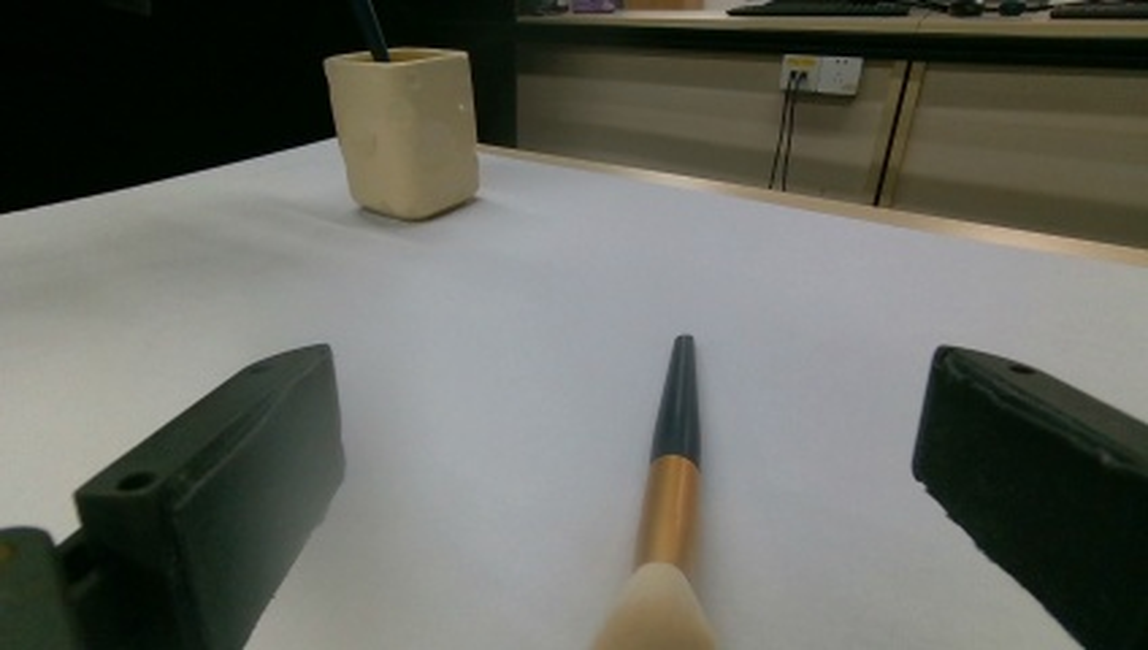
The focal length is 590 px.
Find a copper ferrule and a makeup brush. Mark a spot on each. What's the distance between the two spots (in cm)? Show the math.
Copper ferrule: at (667, 534), depth ≈ 16.2 cm
Makeup brush: at (656, 621), depth ≈ 13.0 cm
Offset across the image ≈ 1.1 cm
Depth offset = 16.2 - 13.0 = 3.2 cm
Straight-line distance = √(offset across the image² + depth offset²) = √(1.1² + 3.2²) = 3.4 cm
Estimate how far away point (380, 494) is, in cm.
20.0
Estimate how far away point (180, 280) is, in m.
0.354
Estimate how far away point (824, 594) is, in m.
0.163
